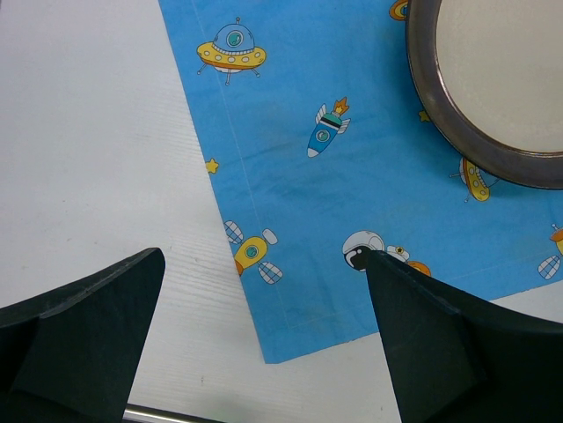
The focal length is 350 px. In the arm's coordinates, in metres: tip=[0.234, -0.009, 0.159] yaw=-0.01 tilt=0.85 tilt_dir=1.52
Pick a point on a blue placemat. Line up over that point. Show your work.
Blue placemat: at (331, 166)
Going straight down, the gripper lands at: (263, 231)
Gap right in the picture: about 0.056 m
Gap up in the picture: about 0.055 m
Picture right, in the arm's axes = (cos(yaw), sin(yaw)) = (cos(-0.01), sin(-0.01)) = (1.000, -0.010)
Picture up, in the arm's axes = (-sin(yaw), cos(yaw)) = (0.010, 1.000)
Move = gap right * picture right + gap up * picture up = 0.056 * (1.000, -0.010) + 0.055 * (0.010, 1.000) = (0.057, 0.054) m
New position = tip + move = (0.234, -0.009) + (0.057, 0.054) = (0.291, 0.045) m
Length of the move = sqrt(0.057^2 + 0.054^2) = 0.079 m
Lined up before moving (within 0.02 m)? 0.079 >= 0.02, so no
